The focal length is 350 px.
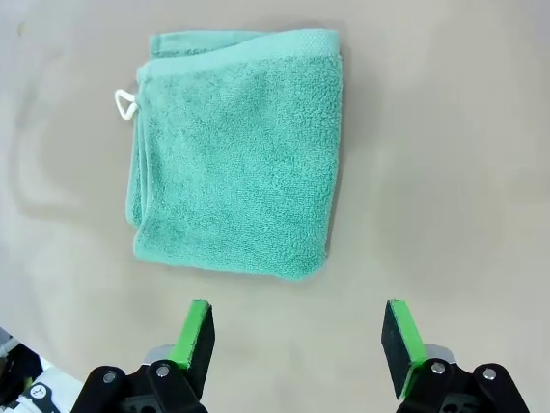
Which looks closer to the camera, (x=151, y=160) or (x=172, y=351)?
(x=172, y=351)

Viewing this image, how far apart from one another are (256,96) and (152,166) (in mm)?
111

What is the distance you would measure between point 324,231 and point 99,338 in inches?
12.88

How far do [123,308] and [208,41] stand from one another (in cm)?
29.4

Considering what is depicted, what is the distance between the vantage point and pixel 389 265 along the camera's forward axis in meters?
0.27

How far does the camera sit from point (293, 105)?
0.792 feet

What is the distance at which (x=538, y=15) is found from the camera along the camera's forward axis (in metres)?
0.19

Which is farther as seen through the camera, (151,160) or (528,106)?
(151,160)

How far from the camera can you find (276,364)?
0.32 m

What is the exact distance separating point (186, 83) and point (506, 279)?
310 millimetres

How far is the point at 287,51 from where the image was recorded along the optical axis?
23.2cm

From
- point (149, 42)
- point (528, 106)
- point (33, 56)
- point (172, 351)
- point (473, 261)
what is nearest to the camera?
point (172, 351)

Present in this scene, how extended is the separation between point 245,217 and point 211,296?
0.10 meters

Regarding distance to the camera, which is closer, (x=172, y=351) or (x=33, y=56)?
(x=172, y=351)

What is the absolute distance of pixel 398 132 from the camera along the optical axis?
9.73 inches

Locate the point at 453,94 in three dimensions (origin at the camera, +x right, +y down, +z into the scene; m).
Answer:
(0.132, -0.086, 0.229)

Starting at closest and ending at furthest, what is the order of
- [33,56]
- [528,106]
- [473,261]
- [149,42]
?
[528,106] < [473,261] < [149,42] < [33,56]

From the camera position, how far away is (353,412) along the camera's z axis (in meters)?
0.32

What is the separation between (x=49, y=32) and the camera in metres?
0.31

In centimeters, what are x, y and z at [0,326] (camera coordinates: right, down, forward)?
(-51.6, 21.6, 47.8)

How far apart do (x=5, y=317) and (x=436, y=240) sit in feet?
2.17

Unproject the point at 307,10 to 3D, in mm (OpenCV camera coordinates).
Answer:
(24, -154, 243)

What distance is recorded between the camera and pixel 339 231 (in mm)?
276
